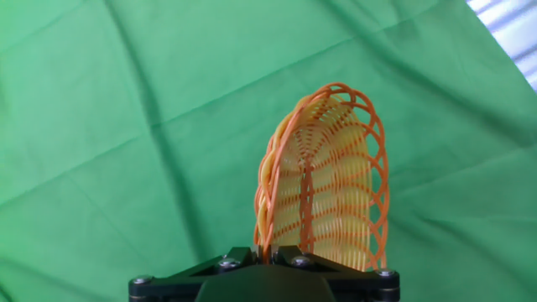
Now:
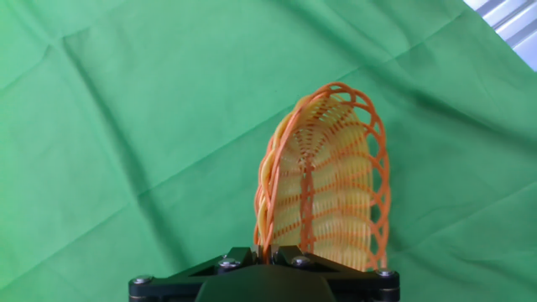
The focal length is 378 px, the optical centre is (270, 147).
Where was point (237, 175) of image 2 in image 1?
[236, 120]
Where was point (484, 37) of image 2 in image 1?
[466, 20]
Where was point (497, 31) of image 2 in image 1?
[478, 16]
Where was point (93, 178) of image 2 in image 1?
[115, 108]
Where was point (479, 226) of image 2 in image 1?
[439, 187]
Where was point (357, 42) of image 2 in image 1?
[354, 13]
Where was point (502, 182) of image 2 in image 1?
[465, 150]
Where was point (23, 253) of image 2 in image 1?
[50, 166]
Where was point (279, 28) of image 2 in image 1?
out of view
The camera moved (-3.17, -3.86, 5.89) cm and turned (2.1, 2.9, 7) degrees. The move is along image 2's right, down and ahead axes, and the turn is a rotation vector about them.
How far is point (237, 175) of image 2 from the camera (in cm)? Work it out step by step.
Same point in image 1: (236, 120)
Lens distortion: small
Corrected for the turn = (236, 120) rotated by (-2.1, -2.9, -7) degrees = (215, 139)
Shift in y = 139 - 175 = -36 px
Pixels from centre = 139 - 147 = -8 px
Depth = (focal length * move down - pixels from centre * move ahead) / shift = (378 * (-3.86) - (-8) * 5.89) / (-36) = (-1459.08 - (-47.12)) / (-36) = -1411.96 / (-36) = 39.2 cm
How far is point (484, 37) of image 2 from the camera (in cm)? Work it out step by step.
Same point in image 1: (466, 20)
Lens distortion: small
Corrected for the turn = (466, 20) rotated by (-2.1, -2.9, -7) degrees = (425, 17)
Shift in x = 425 - 484 = -59 px
Pixels from centre = 425 - 270 = 155 px
Depth = (focal length * move right - pixels from centre * move ahead) / shift = (378 * (-3.17) - 155 * 5.89) / (-59) = (-1198.26 - 912.95) / (-59) = -2111.21 / (-59) = 35.8 cm
